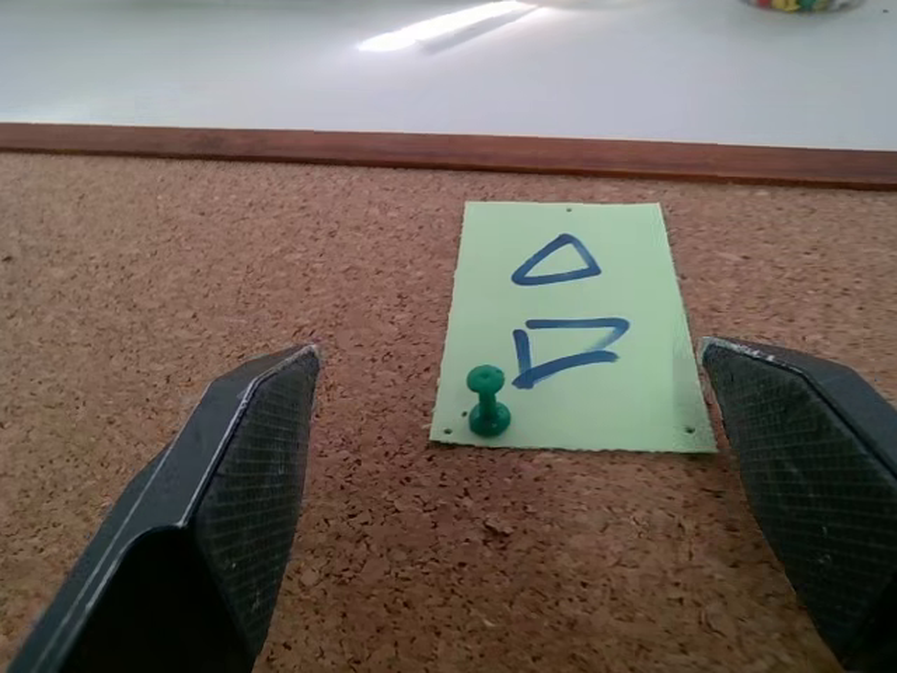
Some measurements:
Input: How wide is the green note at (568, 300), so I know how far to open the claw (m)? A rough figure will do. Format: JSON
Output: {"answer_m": 0.06}
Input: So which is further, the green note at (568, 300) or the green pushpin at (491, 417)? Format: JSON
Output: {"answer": "green note"}
